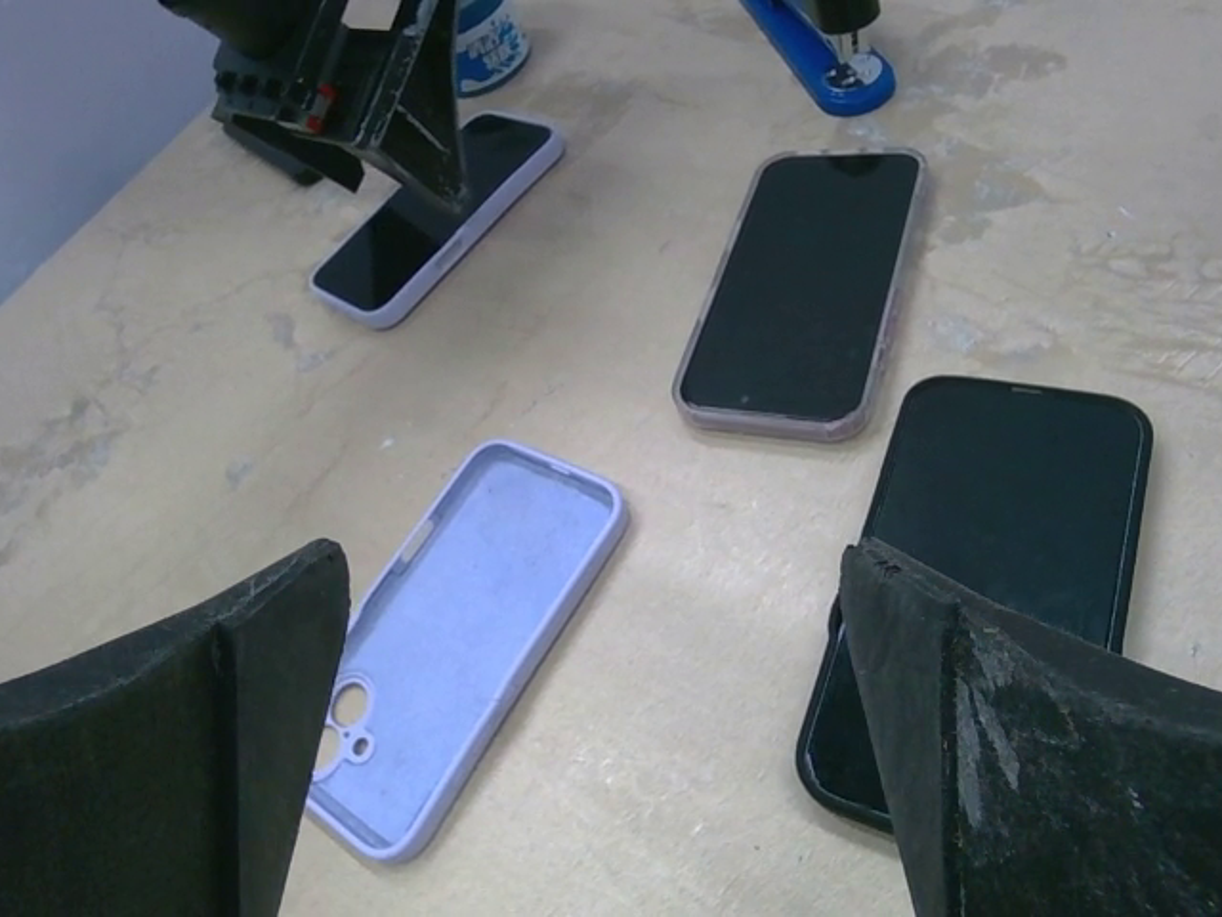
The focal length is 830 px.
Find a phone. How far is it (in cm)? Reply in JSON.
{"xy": [793, 329], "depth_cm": 32.1}
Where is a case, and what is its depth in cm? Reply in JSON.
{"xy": [489, 574], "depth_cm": 31.6}
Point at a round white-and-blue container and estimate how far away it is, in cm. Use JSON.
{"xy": [489, 46], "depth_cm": 50.0}
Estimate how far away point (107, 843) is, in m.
0.077
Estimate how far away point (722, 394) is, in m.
0.315
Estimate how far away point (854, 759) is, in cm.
23.1
